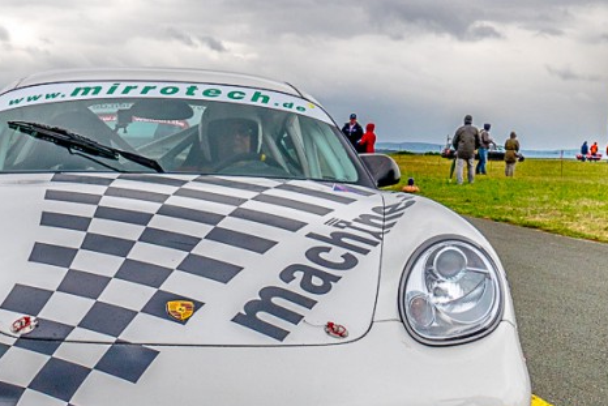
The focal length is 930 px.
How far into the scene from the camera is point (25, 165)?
298 centimetres

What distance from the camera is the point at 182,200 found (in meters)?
2.57

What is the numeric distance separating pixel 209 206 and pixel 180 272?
390mm

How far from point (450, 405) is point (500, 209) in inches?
534

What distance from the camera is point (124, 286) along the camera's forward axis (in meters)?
2.10

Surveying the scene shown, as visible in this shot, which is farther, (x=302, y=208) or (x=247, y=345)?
(x=302, y=208)

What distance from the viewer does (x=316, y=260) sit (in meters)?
2.32

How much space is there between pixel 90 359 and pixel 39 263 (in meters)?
0.36

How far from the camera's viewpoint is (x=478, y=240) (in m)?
2.48

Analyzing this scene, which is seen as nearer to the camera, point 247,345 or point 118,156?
point 247,345

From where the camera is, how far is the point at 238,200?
103 inches

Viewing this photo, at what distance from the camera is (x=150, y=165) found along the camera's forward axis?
3011 mm

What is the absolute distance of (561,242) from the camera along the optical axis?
425 inches

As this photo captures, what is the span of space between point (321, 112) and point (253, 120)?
1.20 ft

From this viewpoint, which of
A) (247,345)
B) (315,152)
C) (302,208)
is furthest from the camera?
(315,152)

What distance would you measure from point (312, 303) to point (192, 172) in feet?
3.25

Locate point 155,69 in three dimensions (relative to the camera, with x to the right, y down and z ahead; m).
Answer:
(-0.62, -0.56, 3.91)

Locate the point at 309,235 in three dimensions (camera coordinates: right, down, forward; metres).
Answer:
(0.01, 0.09, 2.44)

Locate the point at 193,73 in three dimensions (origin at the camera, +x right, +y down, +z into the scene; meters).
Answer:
(-0.46, -0.53, 3.88)

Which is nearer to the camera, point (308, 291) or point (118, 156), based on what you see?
point (308, 291)

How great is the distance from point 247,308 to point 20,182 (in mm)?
964

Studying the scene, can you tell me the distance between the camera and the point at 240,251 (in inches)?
90.6

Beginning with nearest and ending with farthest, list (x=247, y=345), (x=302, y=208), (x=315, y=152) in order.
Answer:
(x=247, y=345)
(x=302, y=208)
(x=315, y=152)
